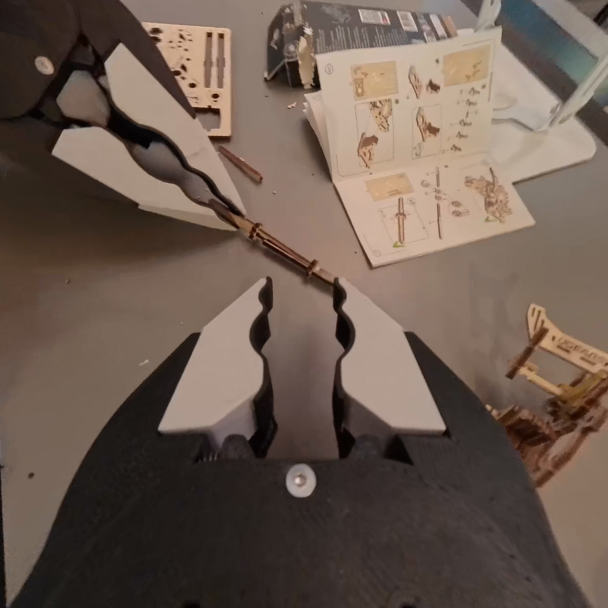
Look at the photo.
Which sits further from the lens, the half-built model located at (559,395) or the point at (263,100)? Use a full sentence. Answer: Of the two, the point at (263,100) and the half-built model located at (559,395), the farther is the point at (263,100).
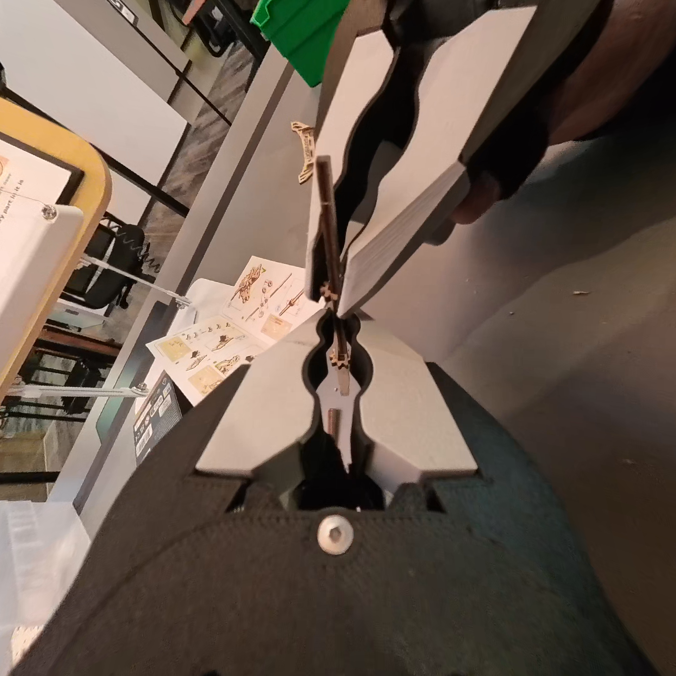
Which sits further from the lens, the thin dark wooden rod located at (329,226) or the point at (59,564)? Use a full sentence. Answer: Of the two, the point at (59,564) and the thin dark wooden rod located at (329,226), the farther is the point at (59,564).
